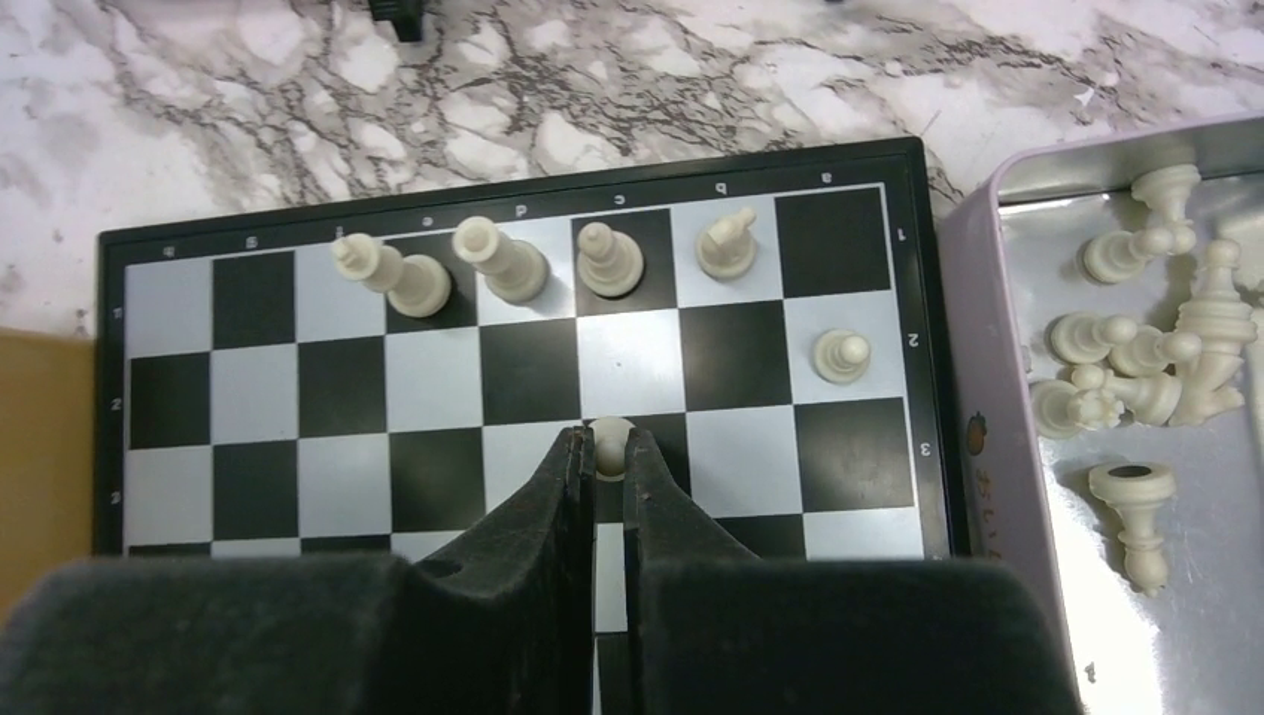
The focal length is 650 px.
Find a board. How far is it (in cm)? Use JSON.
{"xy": [322, 423], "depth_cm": 20.9}
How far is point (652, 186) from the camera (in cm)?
20.2
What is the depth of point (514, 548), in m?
0.080
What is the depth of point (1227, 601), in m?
0.184
